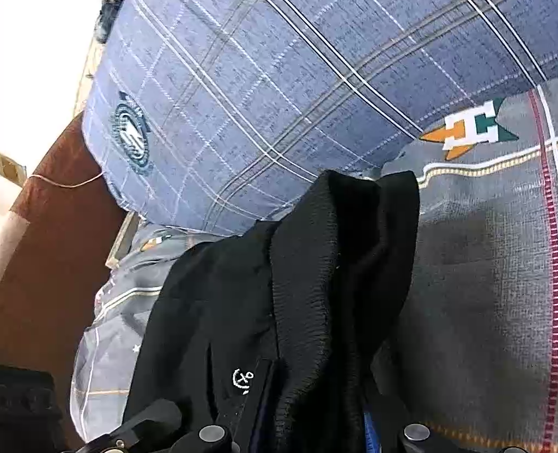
Q: The spot at pixel (137, 23) or the spot at pixel (420, 401), farther from camera?
(a) the spot at pixel (420, 401)
(b) the spot at pixel (137, 23)
A: b
Q: camera to the pants at (330, 288) distance pls
(a) 21.9 centimeters
(b) 5.8 centimeters
(c) 11.3 centimeters
A: c
Q: Is the brown headboard at (47, 256) farther from the camera than the spot at pixel (241, 167)?
(a) No
(b) Yes
A: b
Q: How far does the spot at pixel (290, 417) lie from the point of view of this shot?
(a) 23.1 centimeters
(b) 9.2 centimeters
(c) 14.6 centimeters
(d) 5.8 centimeters
A: b
Q: distance from camera to the spot at pixel (473, 405)?
(a) 13.2 centimeters
(b) 24.4 centimeters
A: a
